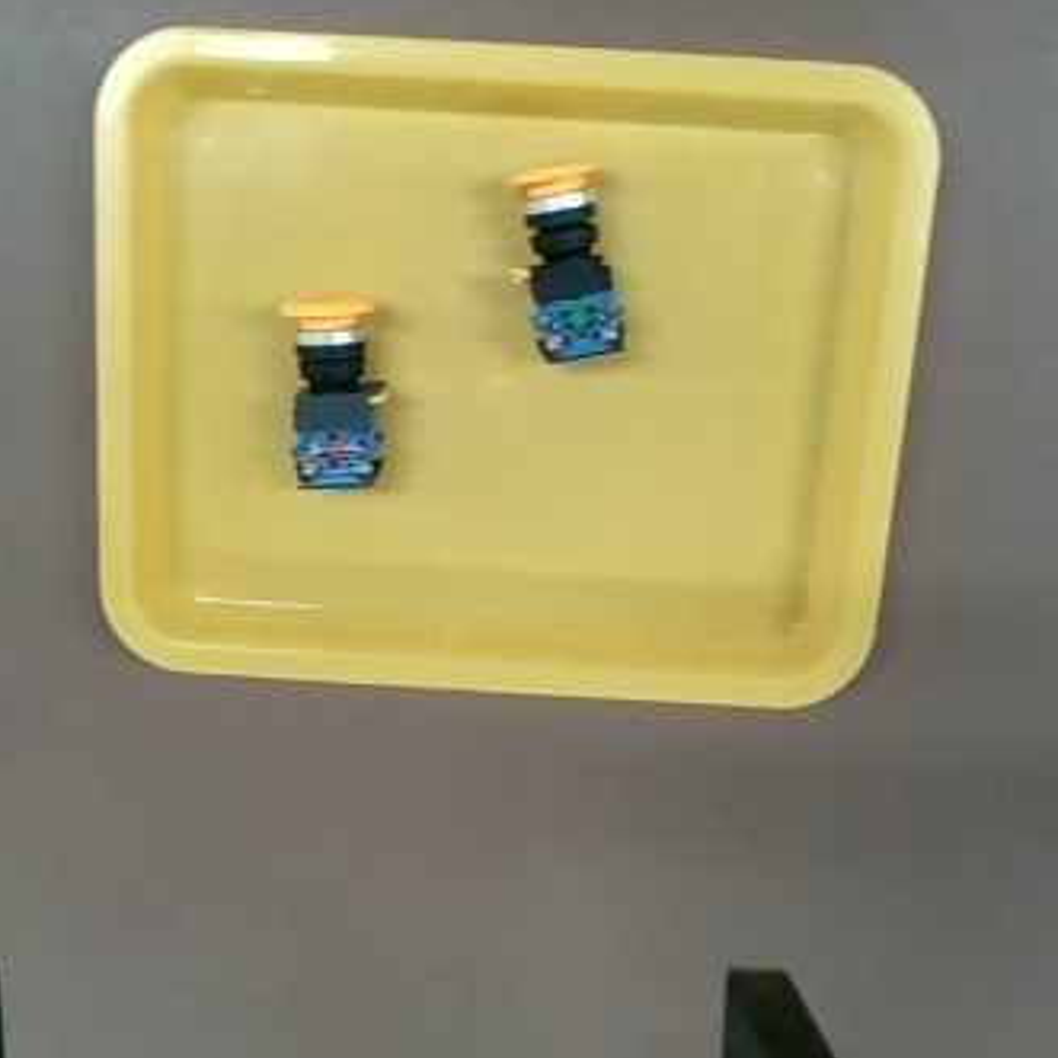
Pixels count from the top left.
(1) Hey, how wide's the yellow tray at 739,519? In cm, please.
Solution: That'd be about 33.7 cm.
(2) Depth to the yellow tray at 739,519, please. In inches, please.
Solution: The yellow tray at 739,519 sits about 21.7 in away.
